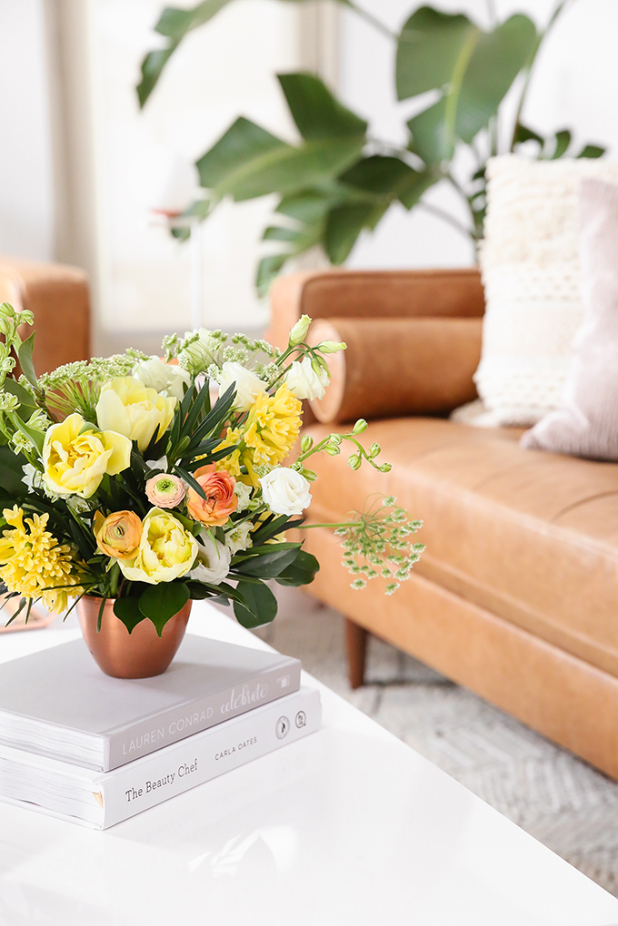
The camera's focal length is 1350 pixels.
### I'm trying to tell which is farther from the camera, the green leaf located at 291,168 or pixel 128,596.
The green leaf located at 291,168.

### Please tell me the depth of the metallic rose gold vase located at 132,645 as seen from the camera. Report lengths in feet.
5.3 ft.

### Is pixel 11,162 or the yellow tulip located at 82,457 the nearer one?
The yellow tulip located at 82,457.

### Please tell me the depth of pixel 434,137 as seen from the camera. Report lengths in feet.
10.7 ft.

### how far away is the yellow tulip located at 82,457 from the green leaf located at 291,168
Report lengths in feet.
6.9 ft.

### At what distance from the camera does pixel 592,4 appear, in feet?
12.3 ft.

